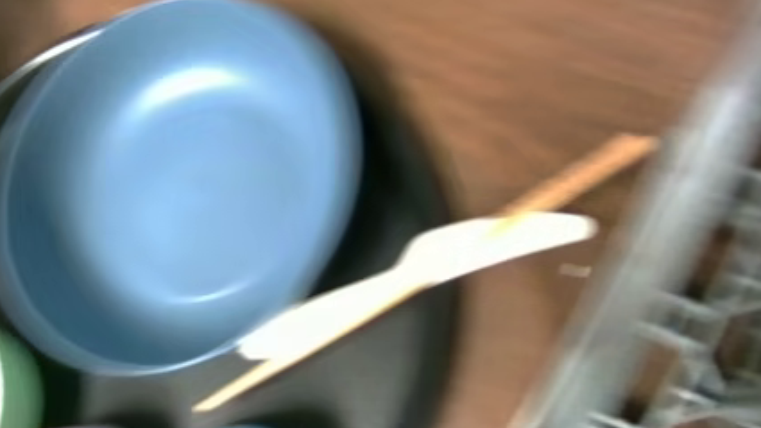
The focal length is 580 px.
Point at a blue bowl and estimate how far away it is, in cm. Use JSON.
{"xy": [174, 181], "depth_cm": 34.0}
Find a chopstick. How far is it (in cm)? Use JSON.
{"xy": [627, 149], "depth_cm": 28.5}
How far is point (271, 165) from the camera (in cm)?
32.6
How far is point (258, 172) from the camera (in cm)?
32.8
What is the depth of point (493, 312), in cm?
28.5
